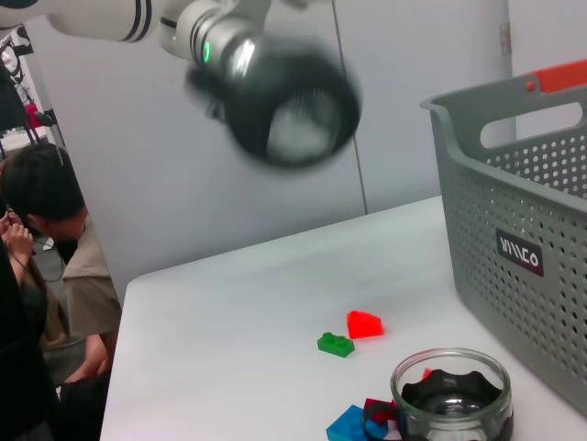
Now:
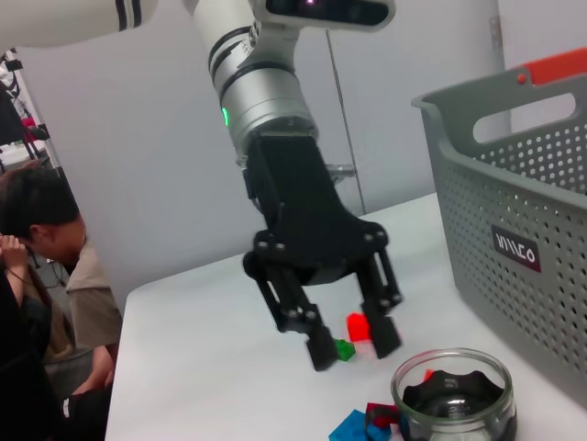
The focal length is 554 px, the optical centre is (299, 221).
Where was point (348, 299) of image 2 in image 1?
[350, 297]
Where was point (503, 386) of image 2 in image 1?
[502, 387]
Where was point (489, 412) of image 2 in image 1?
[486, 412]
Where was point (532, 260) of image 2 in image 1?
[535, 264]
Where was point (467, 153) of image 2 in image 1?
[474, 157]
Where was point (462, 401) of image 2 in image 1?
[460, 400]
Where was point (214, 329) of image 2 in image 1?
[213, 321]
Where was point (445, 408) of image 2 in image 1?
[442, 407]
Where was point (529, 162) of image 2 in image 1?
[534, 169]
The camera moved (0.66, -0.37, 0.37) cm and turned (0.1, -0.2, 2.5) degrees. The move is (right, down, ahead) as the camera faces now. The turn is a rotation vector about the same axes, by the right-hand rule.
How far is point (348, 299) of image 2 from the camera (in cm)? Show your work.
In image 1: (350, 297)
Lens distortion: small
Corrected for the turn = (350, 297) rotated by (-0.1, 0.2, -2.5) degrees = (355, 296)
Disparity in x = 355 − 348 = 7 px, too small to triangulate
Depth ≈ 60.5 cm
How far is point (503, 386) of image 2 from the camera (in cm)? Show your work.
In image 1: (502, 387)
Lens distortion: small
Corrected for the turn = (502, 387) rotated by (-0.1, 0.2, -2.5) degrees = (511, 379)
Disparity in x = 511 − 503 = 8 px, too small to triangulate
Depth ≈ 37.2 cm
